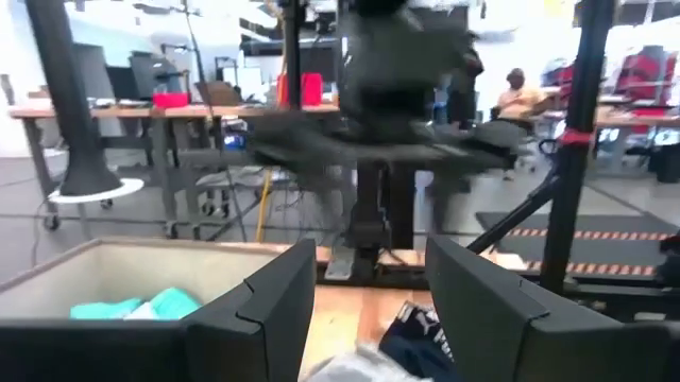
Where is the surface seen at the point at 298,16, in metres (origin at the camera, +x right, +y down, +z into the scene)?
(-0.143, -0.572, 1.095)

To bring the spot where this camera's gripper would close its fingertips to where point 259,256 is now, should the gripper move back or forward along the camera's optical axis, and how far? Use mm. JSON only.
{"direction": "forward", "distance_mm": 328}

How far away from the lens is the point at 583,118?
1.917 ft

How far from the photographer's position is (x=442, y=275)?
9.1 cm

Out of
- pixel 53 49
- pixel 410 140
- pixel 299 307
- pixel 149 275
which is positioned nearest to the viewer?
pixel 299 307

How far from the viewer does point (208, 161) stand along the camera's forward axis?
2.692 metres

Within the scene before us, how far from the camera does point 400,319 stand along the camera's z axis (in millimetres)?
567

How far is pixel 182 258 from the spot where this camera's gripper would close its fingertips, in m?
0.417

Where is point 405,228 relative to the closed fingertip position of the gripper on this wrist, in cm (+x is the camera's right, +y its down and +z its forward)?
(21.4, 10.2, 113.2)

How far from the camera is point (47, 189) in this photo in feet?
10.757

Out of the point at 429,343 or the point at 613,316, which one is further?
the point at 613,316

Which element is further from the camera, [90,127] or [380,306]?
[90,127]

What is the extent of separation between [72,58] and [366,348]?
6.611 feet

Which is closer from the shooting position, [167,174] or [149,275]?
[149,275]

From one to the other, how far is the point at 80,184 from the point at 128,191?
0.733ft

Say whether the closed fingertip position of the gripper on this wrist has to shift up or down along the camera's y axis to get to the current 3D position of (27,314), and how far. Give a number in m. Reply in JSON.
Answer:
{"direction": "down", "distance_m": 0.112}

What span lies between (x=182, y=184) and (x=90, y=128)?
1.278m

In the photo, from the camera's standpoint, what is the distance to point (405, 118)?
0.250m

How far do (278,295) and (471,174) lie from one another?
0.221 meters

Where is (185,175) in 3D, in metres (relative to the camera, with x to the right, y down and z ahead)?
(-1.346, -0.167, 2.936)

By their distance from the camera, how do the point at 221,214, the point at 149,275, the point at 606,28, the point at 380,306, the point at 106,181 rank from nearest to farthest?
the point at 149,275 → the point at 606,28 → the point at 380,306 → the point at 106,181 → the point at 221,214

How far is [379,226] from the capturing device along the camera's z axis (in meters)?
0.722

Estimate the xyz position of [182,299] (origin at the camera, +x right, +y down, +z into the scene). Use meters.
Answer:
(-0.207, 0.135, 0.442)

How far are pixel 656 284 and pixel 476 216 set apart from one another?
2828mm

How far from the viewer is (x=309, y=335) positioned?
599mm

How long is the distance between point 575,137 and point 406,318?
0.431 meters

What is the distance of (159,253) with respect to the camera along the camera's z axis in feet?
1.511
